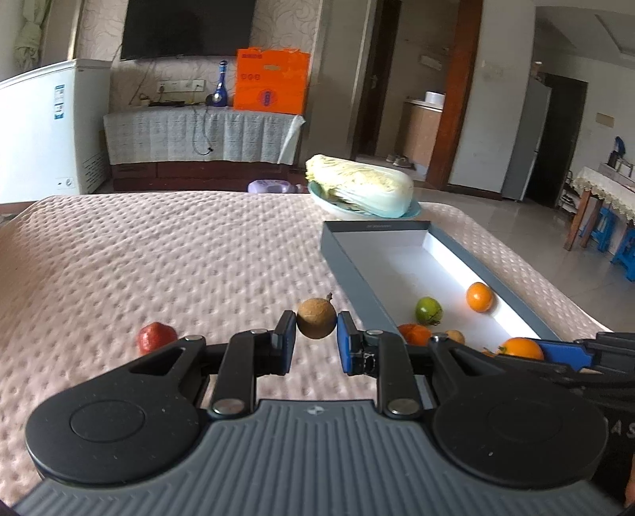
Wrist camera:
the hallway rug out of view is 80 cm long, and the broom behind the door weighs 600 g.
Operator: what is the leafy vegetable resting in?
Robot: the leafy vegetable is resting in a bluish-green bowl.
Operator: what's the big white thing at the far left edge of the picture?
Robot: looks like a chest freezer
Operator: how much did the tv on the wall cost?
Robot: i can't tell the tv's price from a photo.
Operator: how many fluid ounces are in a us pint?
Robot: there are 16 us fluid ounces in a us pint.
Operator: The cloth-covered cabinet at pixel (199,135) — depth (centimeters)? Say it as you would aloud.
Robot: one hundred fifty-four centimetres
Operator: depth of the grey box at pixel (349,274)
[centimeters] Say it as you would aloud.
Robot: thirty centimetres
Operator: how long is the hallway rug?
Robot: the hallway rug is 80 cm long.
